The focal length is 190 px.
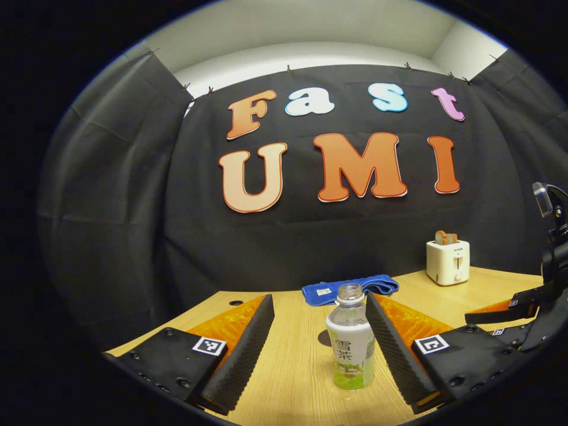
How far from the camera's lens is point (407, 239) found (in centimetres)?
60.4

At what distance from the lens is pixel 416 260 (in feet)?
1.958

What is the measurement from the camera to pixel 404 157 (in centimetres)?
60.7

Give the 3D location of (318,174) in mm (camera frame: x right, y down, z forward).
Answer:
(125, -164, 679)

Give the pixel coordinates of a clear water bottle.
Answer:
(350, 346)

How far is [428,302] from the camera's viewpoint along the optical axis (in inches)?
14.02

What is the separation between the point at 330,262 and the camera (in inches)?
25.87

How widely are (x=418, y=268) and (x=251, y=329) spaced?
775 mm

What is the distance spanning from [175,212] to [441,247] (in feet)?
3.619

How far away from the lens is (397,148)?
615 mm

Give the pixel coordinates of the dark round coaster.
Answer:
[323, 338]

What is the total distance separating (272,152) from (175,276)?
30.99 inches

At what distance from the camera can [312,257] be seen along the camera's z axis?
2.200 ft

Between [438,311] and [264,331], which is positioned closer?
[264,331]

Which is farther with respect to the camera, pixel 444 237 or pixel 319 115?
pixel 319 115

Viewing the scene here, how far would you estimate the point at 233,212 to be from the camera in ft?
2.474

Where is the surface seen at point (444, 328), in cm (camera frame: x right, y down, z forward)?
(8.0, 7.1, 5.3)

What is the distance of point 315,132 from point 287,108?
0.741 feet

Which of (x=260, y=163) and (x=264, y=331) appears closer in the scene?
(x=264, y=331)
